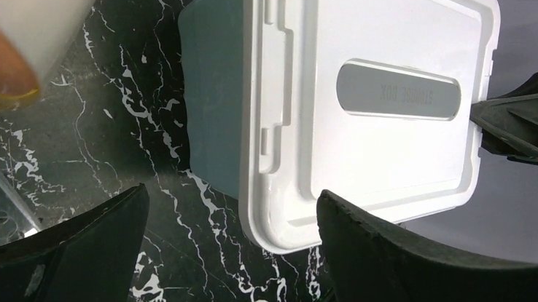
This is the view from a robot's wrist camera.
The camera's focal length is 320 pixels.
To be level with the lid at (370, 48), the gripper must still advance 5 in.
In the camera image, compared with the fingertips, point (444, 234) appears lower.
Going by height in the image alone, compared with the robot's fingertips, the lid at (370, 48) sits higher.
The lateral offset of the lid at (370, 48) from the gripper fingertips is 4 in right.
